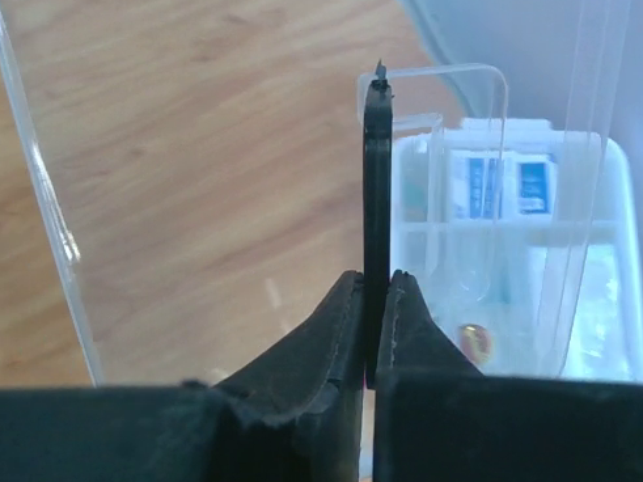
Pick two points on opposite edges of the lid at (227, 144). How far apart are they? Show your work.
Physical span ≈ 44.1 cm
Edge pixels: (24, 144), (603, 144)
Span in pixels = 603 − 24 = 579 px
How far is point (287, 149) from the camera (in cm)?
47.4
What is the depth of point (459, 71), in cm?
50.7
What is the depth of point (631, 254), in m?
0.369
